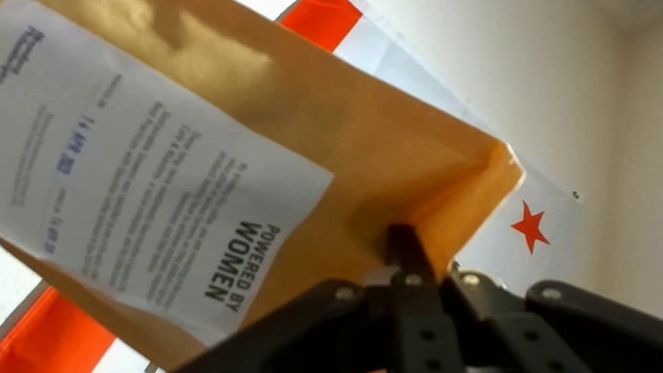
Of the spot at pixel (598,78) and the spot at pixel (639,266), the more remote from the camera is the spot at pixel (598,78).
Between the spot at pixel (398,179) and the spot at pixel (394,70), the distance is 1.1 meters.
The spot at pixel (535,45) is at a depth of 1.6 meters.
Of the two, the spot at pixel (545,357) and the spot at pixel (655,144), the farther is the spot at pixel (655,144).
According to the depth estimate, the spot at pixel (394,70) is 1.2 meters from the camera.
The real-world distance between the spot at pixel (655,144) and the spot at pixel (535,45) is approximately 0.5 meters.
